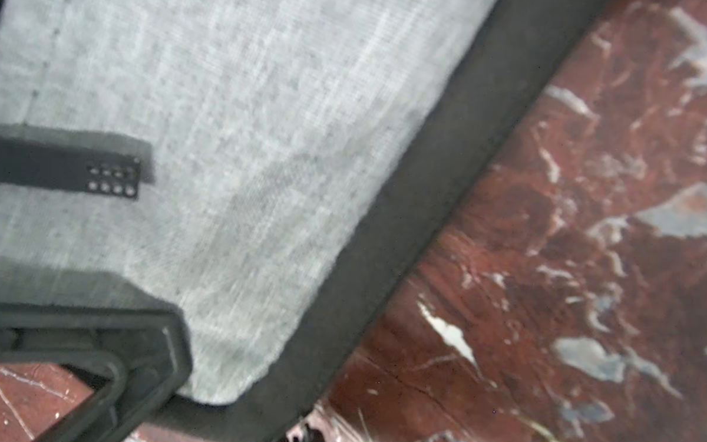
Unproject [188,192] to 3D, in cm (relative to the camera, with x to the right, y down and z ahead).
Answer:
(-3.4, -0.5, 7.7)

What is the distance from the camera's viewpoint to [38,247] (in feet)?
0.247

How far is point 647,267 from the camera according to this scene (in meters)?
0.087

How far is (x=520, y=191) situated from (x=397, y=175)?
0.027 metres

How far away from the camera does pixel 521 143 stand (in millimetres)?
88

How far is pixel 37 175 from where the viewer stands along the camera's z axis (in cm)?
7.2

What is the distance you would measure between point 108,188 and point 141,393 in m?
0.040

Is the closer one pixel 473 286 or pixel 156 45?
pixel 156 45

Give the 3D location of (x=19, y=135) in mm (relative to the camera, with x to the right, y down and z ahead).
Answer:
(-70, -17, 74)

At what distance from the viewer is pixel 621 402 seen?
0.091m

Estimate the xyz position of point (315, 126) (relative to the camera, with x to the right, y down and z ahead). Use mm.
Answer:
(-8, -17, 77)

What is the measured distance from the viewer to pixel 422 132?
8.1 centimetres

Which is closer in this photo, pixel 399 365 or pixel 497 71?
pixel 497 71

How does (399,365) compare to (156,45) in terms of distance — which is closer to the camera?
(156,45)

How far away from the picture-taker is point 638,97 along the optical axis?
3.29 inches

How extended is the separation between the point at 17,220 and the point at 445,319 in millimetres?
96

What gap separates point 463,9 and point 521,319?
0.061 metres

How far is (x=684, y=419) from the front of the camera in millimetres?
89

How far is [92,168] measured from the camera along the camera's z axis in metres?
0.074

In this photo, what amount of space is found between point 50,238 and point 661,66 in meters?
0.124

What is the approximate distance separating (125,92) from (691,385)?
124 mm
